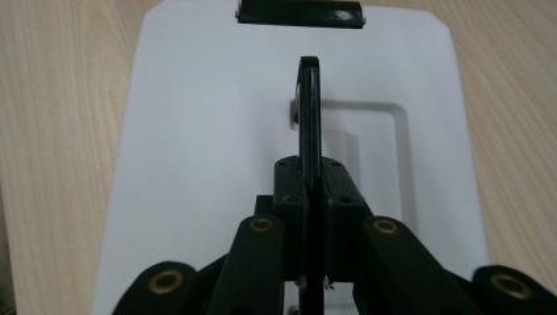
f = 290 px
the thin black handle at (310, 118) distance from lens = 9.8 cm
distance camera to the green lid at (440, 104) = no green lid visible
